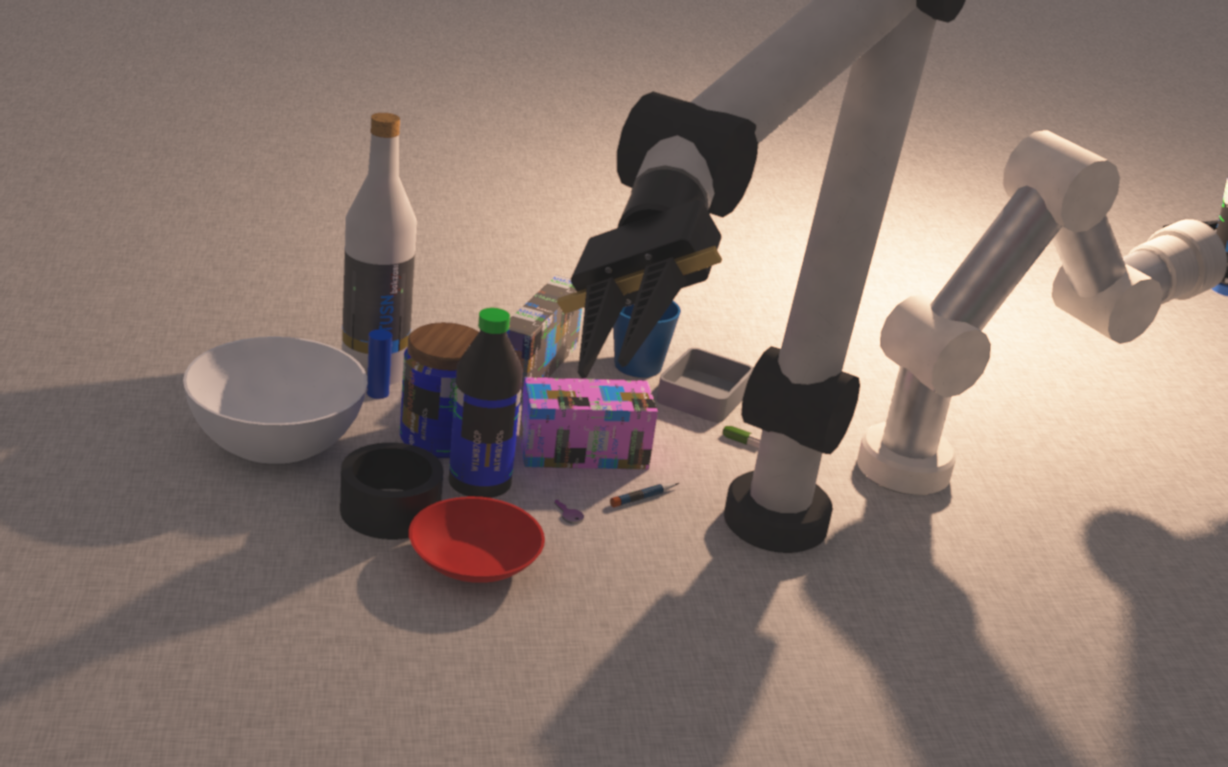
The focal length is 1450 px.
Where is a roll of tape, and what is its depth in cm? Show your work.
Location: (388, 474)
Endpoints: (341, 489), (441, 492)
Size in the image = √((441 - 341)² + (492 - 489)²) = 100 px
Real size ≈ 9.4 cm
Depth = focal length × real size / size in the image = 1450 × 9.4 / 100 = 136.3 cm
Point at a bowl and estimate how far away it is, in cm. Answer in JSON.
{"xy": [275, 396], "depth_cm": 154.1}
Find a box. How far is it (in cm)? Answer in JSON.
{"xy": [545, 331], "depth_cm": 162.5}
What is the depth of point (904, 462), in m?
1.542
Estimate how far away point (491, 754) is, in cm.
114.3
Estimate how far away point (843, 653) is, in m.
1.305
